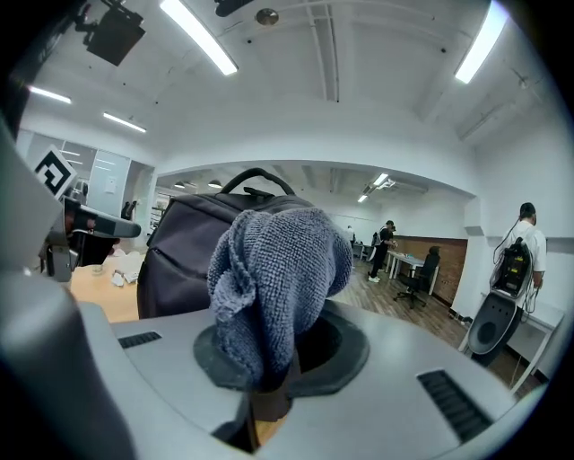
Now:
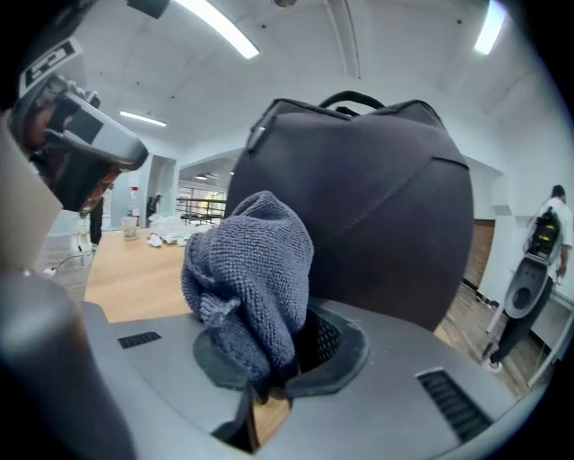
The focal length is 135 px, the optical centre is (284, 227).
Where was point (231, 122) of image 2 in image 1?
[211, 135]
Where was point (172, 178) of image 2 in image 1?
[149, 185]
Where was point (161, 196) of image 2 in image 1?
[138, 202]
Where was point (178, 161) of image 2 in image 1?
[157, 168]
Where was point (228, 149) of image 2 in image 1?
[205, 162]
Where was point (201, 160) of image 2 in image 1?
[181, 170]
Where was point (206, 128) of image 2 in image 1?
[187, 138]
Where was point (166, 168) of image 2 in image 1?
[144, 174]
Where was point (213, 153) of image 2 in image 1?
[191, 164]
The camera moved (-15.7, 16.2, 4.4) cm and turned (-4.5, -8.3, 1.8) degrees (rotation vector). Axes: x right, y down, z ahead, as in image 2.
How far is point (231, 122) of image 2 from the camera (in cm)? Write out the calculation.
In image 1: (211, 135)
Lens distortion: too large to triangulate
Depth by eye ≈ 264.0 cm
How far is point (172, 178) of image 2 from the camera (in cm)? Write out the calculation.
In image 1: (149, 185)
Lens distortion: too large to triangulate
Depth by eye ≈ 388.7 cm
